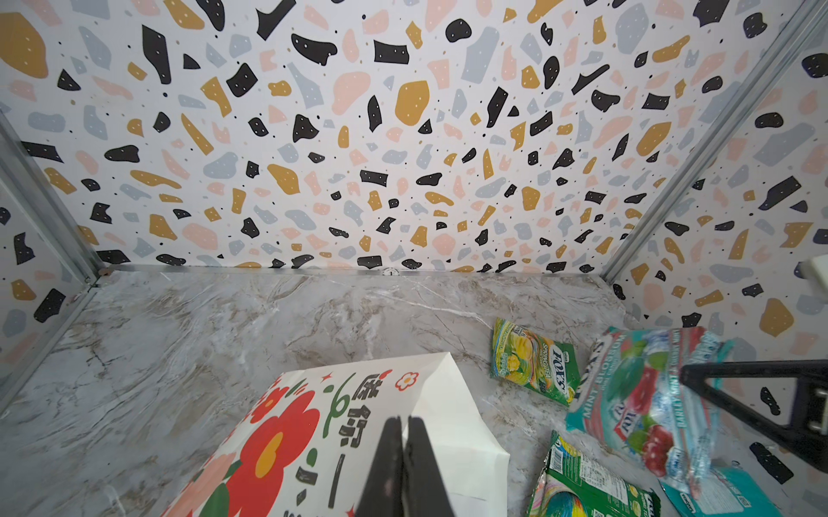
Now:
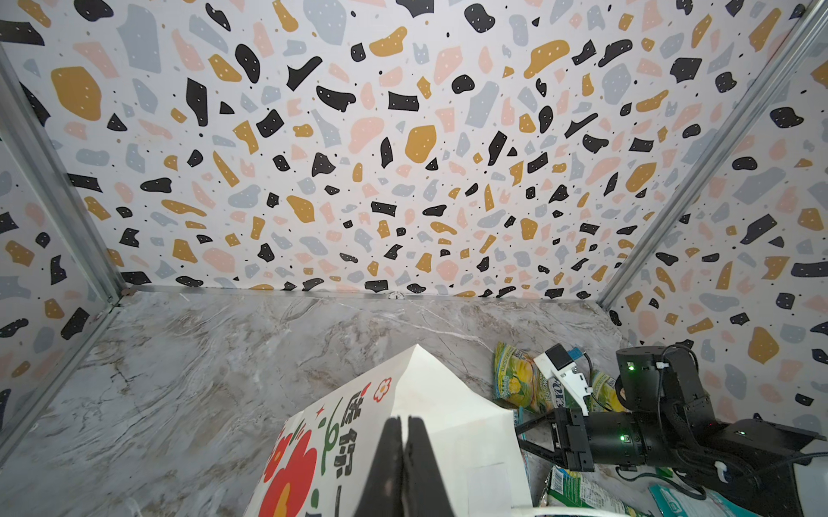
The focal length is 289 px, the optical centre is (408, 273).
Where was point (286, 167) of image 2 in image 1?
[264, 131]
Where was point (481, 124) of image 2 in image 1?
[479, 79]
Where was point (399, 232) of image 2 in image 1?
[391, 203]
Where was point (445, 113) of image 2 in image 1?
[439, 67]
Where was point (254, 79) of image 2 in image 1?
[219, 26]
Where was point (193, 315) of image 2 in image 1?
[175, 295]
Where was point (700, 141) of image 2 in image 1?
[721, 97]
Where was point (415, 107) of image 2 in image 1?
[405, 60]
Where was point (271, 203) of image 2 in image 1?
[250, 173]
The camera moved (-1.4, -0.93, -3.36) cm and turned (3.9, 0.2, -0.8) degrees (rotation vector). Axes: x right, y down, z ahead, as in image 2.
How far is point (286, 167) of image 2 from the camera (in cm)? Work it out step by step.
Match in image 1: (264, 131)
Lens distortion: small, but non-square pixels can throw off triangulation
Depth: about 51.4 cm
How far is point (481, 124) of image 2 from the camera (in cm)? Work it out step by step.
Match in image 1: (479, 79)
Lens distortion: small, but non-square pixels can throw off triangulation
Depth: about 52.3 cm
